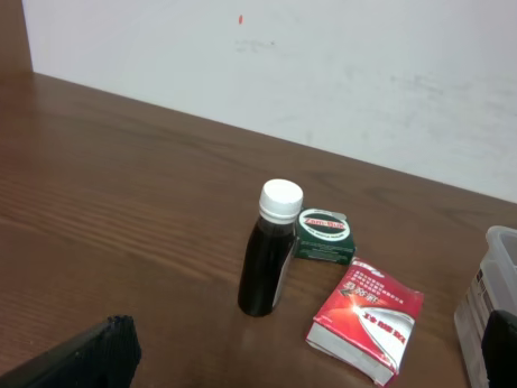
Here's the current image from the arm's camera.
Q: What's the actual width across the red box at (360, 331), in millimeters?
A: About 67 millimeters, judging by the image.
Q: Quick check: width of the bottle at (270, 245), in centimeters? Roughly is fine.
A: Around 4 centimeters across.
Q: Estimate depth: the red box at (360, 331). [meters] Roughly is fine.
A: 0.27 meters from the camera.
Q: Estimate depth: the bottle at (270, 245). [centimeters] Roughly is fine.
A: It's 26 centimeters away.
